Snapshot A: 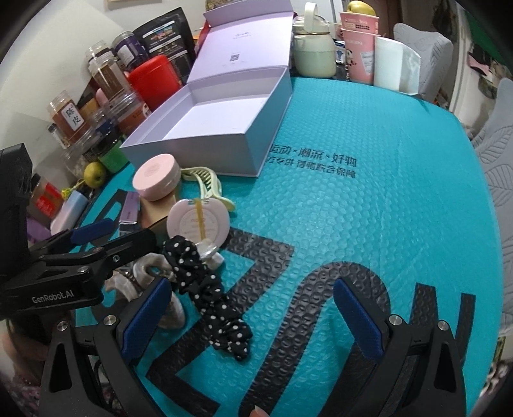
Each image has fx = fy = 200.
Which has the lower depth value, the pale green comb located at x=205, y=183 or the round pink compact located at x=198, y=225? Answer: The round pink compact.
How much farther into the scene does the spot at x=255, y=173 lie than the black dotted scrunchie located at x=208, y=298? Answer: Around 0.092 metres.
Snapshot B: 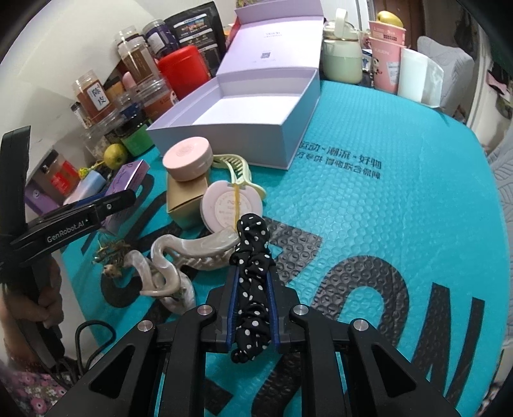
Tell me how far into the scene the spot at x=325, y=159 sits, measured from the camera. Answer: Around 0.212 metres.
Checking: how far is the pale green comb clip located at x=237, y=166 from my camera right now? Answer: Around 0.208 metres.
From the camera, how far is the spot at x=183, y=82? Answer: Around 0.332 metres.
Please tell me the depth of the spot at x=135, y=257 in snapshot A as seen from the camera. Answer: Around 0.115 metres.
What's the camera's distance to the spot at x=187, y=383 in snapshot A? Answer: Around 0.116 metres.
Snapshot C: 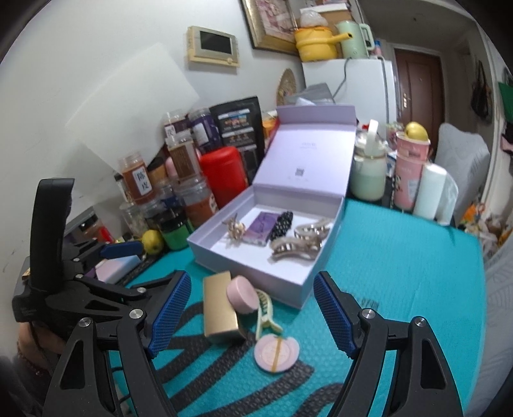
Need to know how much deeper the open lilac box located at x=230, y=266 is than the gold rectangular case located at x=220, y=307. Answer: Around 0.056 metres.
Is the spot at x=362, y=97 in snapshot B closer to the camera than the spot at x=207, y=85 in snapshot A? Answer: Yep.
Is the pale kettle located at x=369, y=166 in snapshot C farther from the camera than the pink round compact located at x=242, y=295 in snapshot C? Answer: Yep.
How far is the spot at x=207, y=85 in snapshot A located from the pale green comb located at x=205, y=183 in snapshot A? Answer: Around 0.274 metres.
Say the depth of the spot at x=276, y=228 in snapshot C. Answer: Around 0.373 metres.
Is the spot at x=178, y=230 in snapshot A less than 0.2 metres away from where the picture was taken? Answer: Yep.
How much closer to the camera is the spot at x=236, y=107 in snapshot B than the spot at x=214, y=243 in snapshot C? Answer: 0.067 metres.
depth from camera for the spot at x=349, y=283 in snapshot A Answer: Around 0.096 metres.
